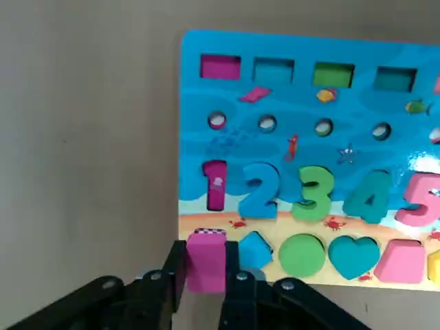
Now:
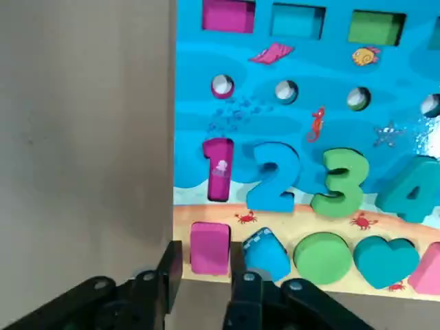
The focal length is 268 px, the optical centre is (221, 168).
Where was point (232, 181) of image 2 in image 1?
[226, 194]
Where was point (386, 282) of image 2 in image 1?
[356, 274]
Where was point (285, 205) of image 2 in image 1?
[270, 212]
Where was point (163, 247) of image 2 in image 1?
[169, 249]
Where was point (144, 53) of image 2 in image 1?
[154, 95]
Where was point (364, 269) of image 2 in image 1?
[337, 264]
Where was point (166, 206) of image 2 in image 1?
[172, 215]
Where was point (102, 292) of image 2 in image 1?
on the gripper
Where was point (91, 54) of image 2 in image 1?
[112, 96]
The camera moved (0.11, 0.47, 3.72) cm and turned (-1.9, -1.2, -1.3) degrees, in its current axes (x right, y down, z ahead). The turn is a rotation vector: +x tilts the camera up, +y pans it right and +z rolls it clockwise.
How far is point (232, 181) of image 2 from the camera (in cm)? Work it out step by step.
In image 1: (226, 194)
Lens distortion: small
With the camera's turn undone = (226, 194) rotated by (1.9, 1.2, 1.3) degrees = (231, 185)
Disparity in y = 185 − 181 = 4 px, too small to triangulate
Depth ≈ 15.6 cm
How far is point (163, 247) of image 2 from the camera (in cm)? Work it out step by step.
In image 1: (169, 249)
Lens distortion: small
With the camera's turn undone = (169, 249) rotated by (1.9, 1.2, 1.3) degrees = (174, 238)
Disparity in x = 174 − 163 = 11 px
Pixels from centre = 174 − 221 = -47 px
Depth = (focal length × move right − pixels from centre × move ahead) / disparity = (268 × 0.11 − (-47) × 3.72) / 11 = (29.48 − (-174.84)) / 11 = 204.32 / 11 = 18.6 cm
